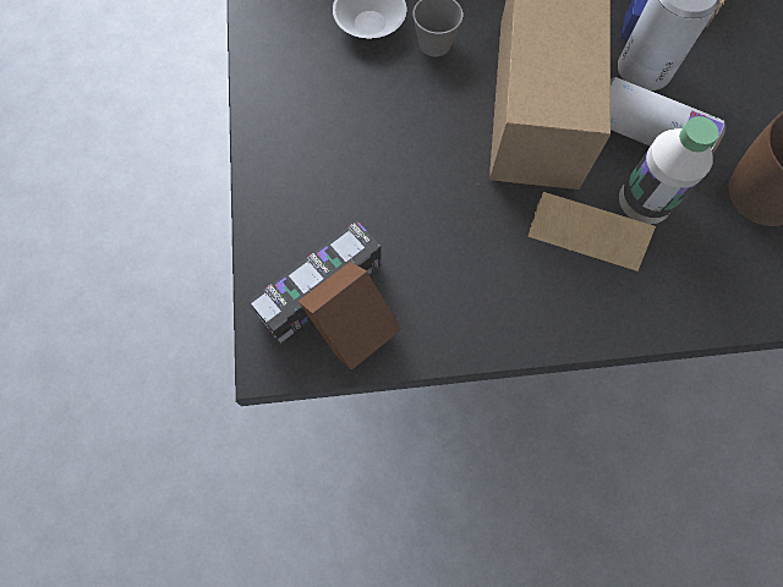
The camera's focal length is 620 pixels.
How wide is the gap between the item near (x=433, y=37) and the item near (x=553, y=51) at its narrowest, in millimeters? 50
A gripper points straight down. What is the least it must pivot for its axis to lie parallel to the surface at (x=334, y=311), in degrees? 44
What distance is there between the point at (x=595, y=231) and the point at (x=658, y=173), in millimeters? 88
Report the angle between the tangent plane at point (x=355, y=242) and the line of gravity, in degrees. 90
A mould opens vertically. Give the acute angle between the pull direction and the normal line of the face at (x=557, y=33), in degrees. 0
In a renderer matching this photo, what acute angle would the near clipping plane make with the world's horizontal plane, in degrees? 20
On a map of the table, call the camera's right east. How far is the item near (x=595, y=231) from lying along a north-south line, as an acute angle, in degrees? 72
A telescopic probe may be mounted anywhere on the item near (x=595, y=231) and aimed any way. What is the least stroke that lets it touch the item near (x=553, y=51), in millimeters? 24
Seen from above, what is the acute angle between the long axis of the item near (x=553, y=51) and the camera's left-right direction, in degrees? 83
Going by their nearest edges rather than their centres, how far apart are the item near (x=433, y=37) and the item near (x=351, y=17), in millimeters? 16
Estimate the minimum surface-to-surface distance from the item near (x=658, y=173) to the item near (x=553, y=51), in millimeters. 45
